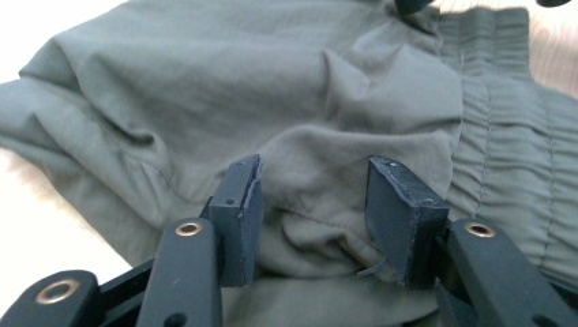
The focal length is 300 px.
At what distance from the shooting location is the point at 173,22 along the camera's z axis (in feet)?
0.600

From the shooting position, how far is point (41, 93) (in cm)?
15.0

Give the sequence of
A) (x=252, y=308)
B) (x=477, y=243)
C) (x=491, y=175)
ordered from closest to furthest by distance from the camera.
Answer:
(x=477, y=243) < (x=252, y=308) < (x=491, y=175)

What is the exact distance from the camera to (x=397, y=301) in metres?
0.101

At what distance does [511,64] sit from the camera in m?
0.179

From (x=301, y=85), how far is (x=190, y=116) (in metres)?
0.057

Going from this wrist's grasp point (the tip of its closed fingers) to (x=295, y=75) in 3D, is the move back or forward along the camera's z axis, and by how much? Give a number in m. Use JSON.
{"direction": "forward", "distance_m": 0.033}

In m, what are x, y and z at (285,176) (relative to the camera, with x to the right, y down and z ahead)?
(-0.001, 0.005, 0.117)

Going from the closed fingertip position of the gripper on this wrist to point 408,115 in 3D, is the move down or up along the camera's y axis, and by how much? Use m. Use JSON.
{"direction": "up", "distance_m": 0.029}

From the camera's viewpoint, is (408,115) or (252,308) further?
(408,115)

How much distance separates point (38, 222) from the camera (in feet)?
0.443

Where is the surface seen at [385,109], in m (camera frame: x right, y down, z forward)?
(0.043, -0.024, 0.132)

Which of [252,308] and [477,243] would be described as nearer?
[477,243]

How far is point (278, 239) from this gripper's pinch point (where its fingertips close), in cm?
2.7

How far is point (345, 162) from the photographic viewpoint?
0.119m

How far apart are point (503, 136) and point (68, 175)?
0.205 metres

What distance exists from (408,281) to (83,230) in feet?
0.435

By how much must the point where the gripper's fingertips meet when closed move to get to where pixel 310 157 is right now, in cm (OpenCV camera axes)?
(-0.1, -1.0, 1.1)

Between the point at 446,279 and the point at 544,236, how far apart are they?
0.078 metres

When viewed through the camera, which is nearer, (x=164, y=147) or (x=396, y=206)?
(x=396, y=206)

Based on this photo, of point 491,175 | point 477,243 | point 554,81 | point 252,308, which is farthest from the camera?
point 554,81

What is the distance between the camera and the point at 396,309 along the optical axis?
0.100 m

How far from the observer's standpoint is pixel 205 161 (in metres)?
0.142

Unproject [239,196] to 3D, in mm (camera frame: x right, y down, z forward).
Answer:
(-13, 9, 77)

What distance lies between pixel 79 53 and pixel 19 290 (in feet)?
0.372

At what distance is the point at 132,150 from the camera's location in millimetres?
139

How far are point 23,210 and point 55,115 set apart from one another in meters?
0.047
